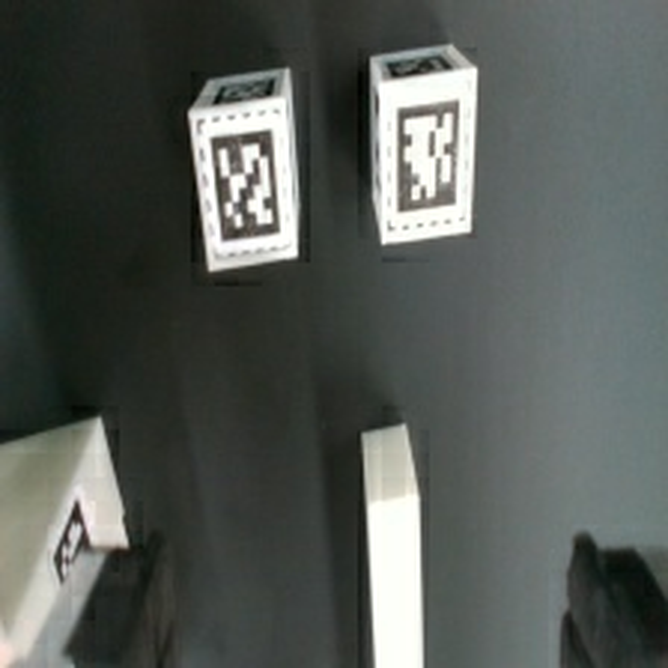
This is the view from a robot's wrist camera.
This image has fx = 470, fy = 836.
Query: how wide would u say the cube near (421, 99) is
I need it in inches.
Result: 1.3 inches
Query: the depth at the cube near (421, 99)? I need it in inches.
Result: 5.9 inches
